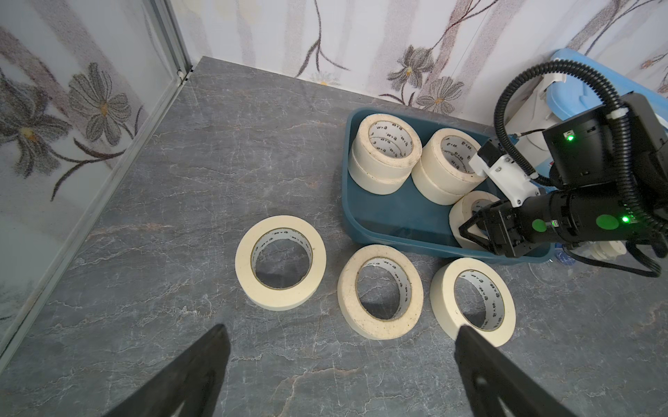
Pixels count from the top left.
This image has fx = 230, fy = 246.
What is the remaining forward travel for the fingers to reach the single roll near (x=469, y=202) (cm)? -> 30.6 cm
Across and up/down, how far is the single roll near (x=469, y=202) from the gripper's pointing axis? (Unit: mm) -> 229 mm right, 93 mm down
